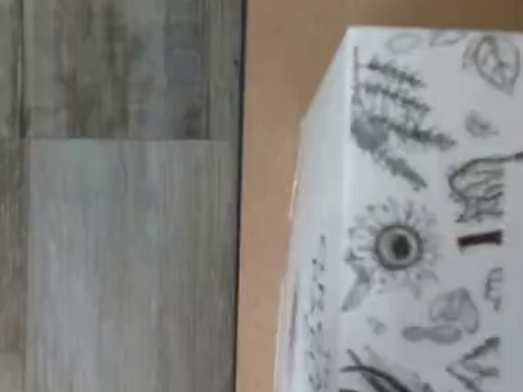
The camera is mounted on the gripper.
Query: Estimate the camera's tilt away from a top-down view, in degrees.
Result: 0°
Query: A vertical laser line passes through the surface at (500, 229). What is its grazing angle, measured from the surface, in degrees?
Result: 84°
